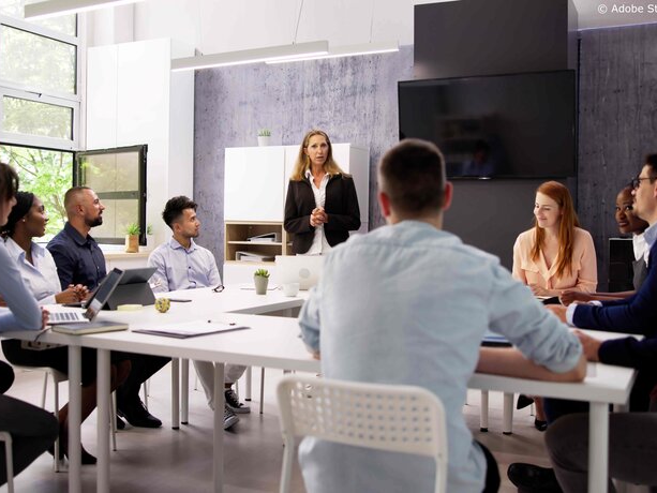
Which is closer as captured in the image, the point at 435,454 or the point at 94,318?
the point at 435,454

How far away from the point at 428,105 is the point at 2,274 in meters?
4.57

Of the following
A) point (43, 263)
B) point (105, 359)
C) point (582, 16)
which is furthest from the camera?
point (582, 16)

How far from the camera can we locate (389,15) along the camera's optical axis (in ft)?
23.7

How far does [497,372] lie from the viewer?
6.25ft

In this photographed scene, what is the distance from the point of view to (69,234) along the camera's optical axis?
4178 millimetres

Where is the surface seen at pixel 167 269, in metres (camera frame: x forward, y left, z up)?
(4.51, 0.98, -0.14)

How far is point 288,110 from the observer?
7653 millimetres

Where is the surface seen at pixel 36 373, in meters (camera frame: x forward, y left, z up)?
(5.43, 2.15, -0.94)

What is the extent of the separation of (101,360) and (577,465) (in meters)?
1.56

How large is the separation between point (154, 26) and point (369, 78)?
2668mm

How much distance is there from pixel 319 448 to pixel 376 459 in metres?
0.14

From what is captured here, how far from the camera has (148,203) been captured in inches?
307

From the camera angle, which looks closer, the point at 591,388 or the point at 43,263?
the point at 591,388

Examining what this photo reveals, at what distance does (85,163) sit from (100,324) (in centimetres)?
563

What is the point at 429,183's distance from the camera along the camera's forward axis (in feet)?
5.82

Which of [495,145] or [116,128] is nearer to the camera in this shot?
[495,145]

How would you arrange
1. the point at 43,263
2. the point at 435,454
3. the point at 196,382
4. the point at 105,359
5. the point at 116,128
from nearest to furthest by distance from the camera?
the point at 435,454, the point at 105,359, the point at 43,263, the point at 196,382, the point at 116,128

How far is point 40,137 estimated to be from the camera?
25.0 ft

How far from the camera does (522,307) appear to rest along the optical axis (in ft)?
5.68

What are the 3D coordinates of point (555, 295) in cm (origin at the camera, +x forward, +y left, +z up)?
(370, -110, -24)

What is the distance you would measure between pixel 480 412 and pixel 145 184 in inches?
173

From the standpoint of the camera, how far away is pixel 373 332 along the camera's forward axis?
5.57 ft
